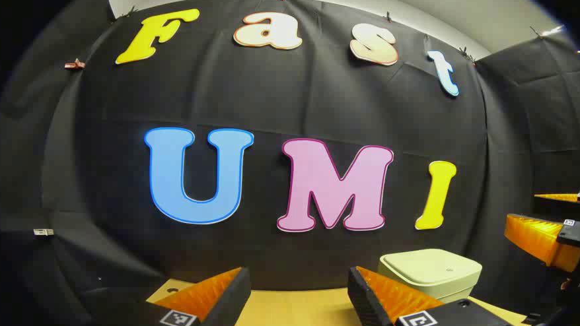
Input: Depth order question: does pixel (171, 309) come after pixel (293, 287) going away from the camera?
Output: no
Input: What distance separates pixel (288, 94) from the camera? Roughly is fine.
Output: ~62cm
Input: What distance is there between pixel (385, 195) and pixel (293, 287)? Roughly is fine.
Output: ~48cm
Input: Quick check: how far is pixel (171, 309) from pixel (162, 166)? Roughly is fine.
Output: ~57cm
